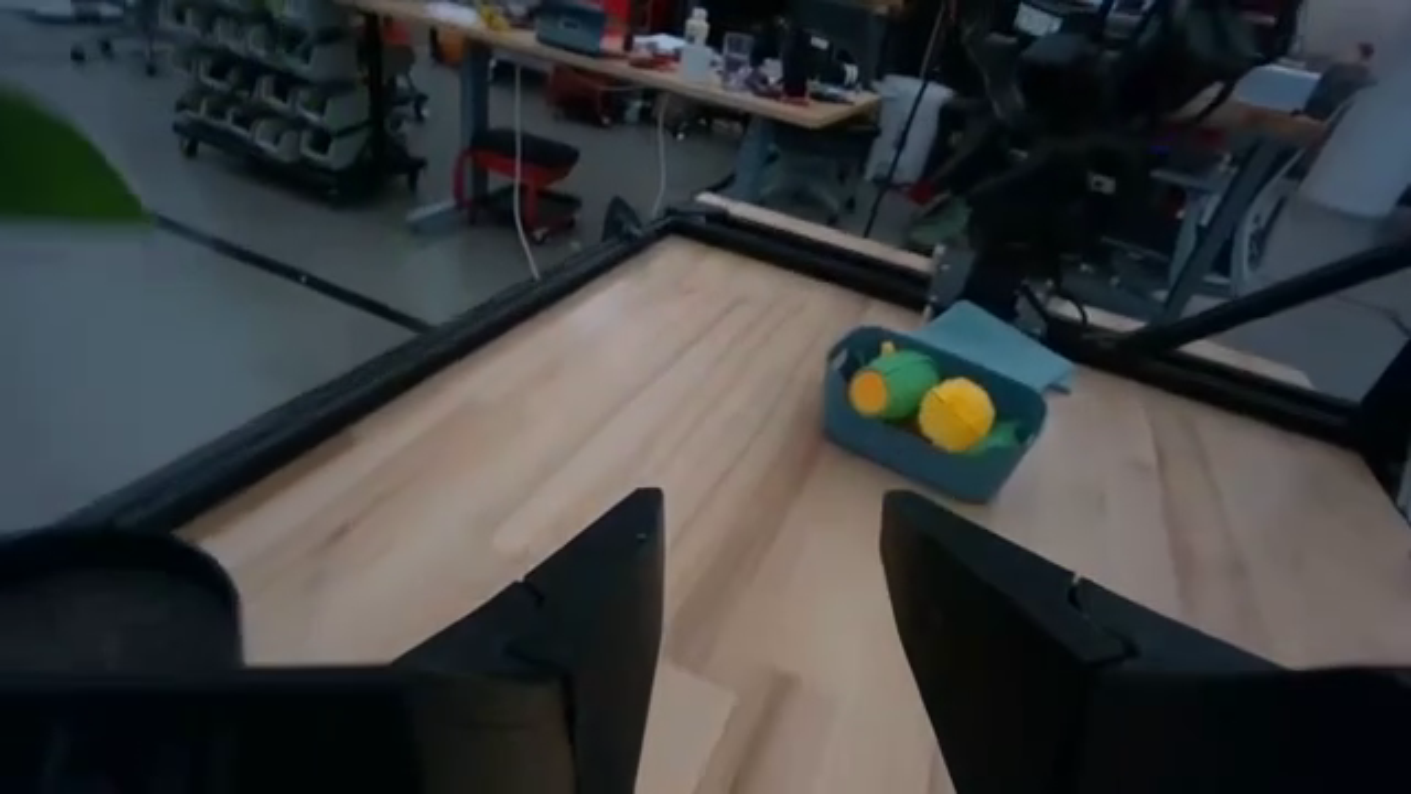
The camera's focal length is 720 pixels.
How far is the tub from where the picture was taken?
From the viewpoint of this photo, the tub is 498 mm away.

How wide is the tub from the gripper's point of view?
For the tub, the width is 149 mm.

